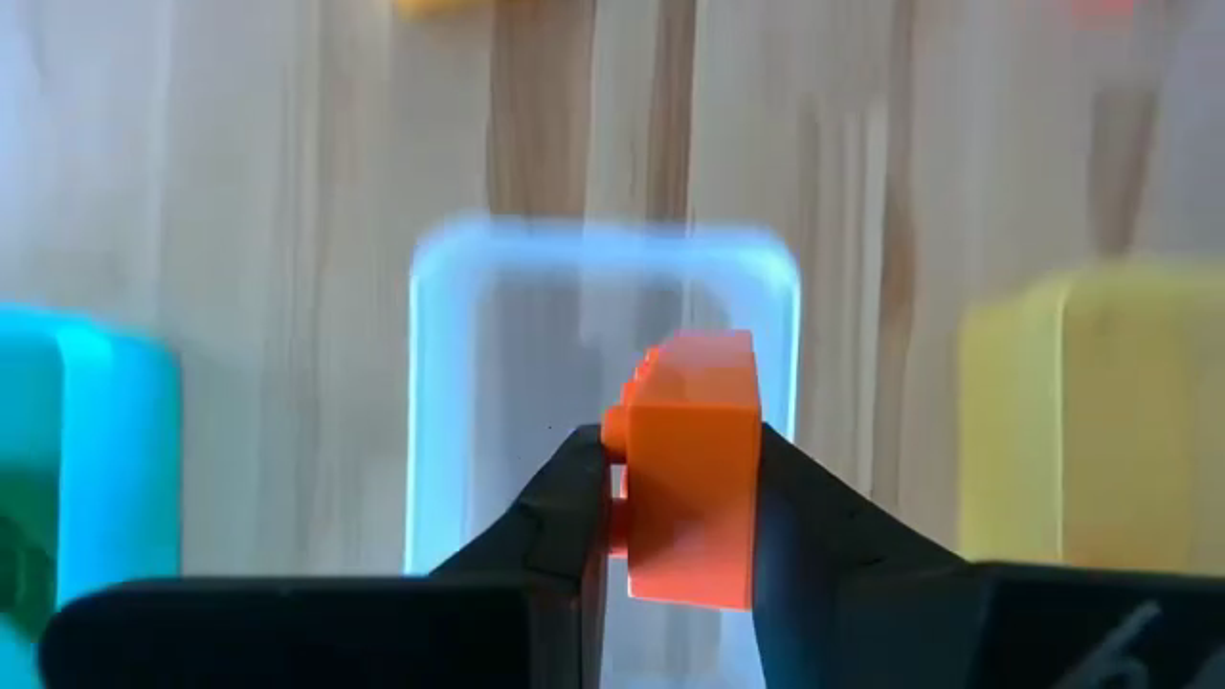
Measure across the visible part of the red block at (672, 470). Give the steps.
Actual size ≈ 1.9 cm
Endpoints: (621, 470), (758, 470)
Size in pixels = 758 − 621 = 137 px
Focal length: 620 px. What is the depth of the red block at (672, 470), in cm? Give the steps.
Depth = focal length × actual size / size in pixels = 620 × 1.9 / 137 = 8.6 cm
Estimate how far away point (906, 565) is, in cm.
6.1
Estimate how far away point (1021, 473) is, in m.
0.282
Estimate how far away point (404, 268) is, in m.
0.268
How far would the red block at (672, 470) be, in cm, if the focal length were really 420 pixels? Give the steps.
Depth = focal length × actual size / size in pixels = 420 × 1.9 / 137 = 5.8 cm
